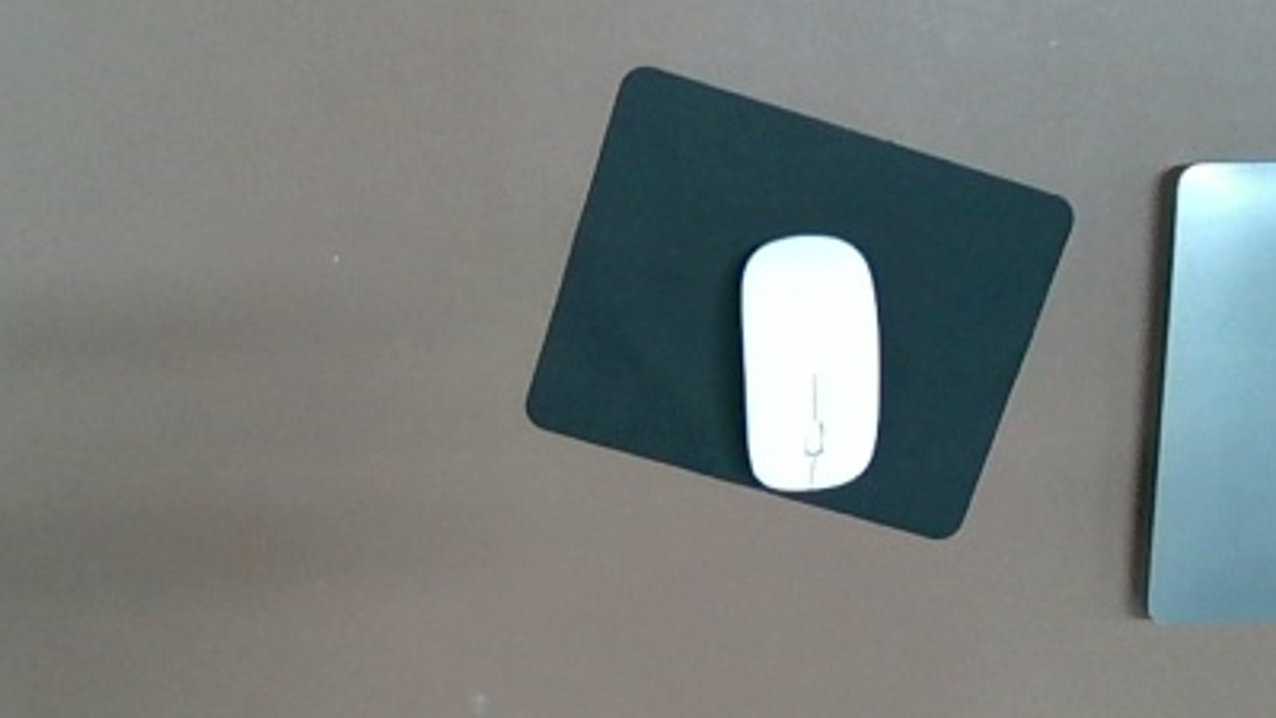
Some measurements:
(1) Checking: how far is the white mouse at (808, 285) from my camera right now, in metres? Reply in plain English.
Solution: The white mouse at (808, 285) appears at a camera distance of 0.526 metres.
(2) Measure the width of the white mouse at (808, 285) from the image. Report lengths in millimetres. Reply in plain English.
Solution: Side to side, the width of the white mouse at (808, 285) is about 58 millimetres.
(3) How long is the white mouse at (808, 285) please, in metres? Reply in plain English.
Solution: End to end, the white mouse at (808, 285) spans about 0.110 metres.
